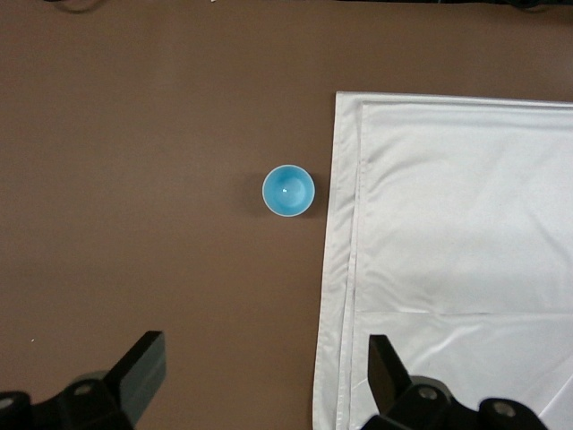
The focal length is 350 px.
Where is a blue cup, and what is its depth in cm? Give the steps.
Location: (289, 185)
Opposite edges: (288, 165), (288, 216)
Apparent size = 216 - 165 = 51 px
Physical size ~ 8.1 cm
Distance = focal length * physical size / apparent size = 350 * 8.1 / 51 = 55.6 cm
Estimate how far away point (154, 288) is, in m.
0.61
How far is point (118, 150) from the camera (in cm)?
60.2
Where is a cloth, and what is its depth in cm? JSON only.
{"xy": [448, 248], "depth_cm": 58.7}
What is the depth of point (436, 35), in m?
0.57
